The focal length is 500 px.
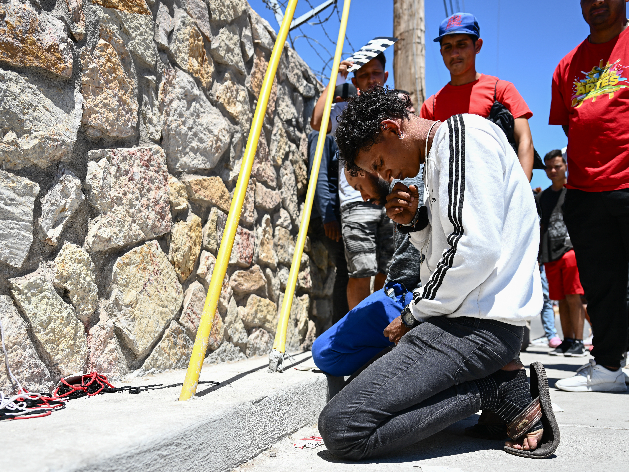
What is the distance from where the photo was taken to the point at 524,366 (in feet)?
6.99

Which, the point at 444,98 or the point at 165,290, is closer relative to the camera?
the point at 165,290

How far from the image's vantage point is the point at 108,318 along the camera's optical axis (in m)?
1.89

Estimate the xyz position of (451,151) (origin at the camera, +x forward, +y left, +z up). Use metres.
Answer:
(1.51, -0.41, 0.26)

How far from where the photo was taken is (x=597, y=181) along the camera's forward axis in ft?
8.01

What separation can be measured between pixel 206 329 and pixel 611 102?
2189mm

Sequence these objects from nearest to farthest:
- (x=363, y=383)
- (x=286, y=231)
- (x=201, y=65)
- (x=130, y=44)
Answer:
(x=363, y=383) → (x=130, y=44) → (x=201, y=65) → (x=286, y=231)

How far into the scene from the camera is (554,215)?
4650 millimetres

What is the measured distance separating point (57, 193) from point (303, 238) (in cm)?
121

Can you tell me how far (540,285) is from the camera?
1.70m

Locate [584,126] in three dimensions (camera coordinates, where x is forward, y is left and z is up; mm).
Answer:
(2510, -1361, 553)

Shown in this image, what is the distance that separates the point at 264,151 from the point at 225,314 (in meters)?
1.03

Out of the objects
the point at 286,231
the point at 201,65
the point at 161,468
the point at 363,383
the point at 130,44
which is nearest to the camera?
the point at 161,468

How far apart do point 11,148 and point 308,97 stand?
2551 millimetres

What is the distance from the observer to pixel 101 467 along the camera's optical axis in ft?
3.32

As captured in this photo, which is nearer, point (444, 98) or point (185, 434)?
point (185, 434)

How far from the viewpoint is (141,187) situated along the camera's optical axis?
205 centimetres

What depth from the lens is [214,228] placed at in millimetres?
2514

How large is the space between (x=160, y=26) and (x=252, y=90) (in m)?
0.82

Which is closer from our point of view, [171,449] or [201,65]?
[171,449]

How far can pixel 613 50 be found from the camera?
8.21 feet

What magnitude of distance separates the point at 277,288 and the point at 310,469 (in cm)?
170

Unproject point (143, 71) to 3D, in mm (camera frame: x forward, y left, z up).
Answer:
(2135, 731, 704)
